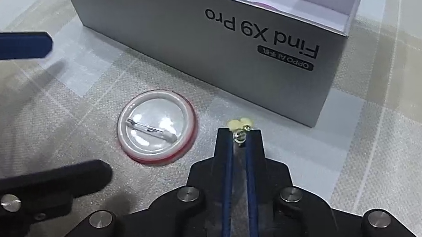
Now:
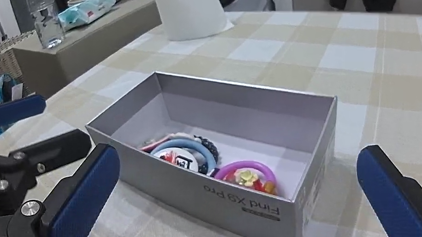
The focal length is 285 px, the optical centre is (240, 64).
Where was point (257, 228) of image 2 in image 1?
[271, 83]
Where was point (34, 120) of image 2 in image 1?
out of view
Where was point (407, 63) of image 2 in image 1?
out of view
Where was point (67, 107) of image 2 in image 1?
out of view
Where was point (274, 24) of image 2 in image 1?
out of view
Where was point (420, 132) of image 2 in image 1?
out of view
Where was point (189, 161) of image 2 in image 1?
out of view
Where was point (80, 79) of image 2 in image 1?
out of view
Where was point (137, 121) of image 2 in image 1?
out of view
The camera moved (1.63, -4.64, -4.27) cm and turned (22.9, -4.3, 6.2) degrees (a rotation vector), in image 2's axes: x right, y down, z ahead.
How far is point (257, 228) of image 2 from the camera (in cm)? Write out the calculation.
In image 1: (271, 83)
Lens distortion: too large to triangulate
Estimated depth ≈ 15.5 cm
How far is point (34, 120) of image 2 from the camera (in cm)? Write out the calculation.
In image 1: out of view, so can't triangulate
Estimated depth ≈ 34.4 cm
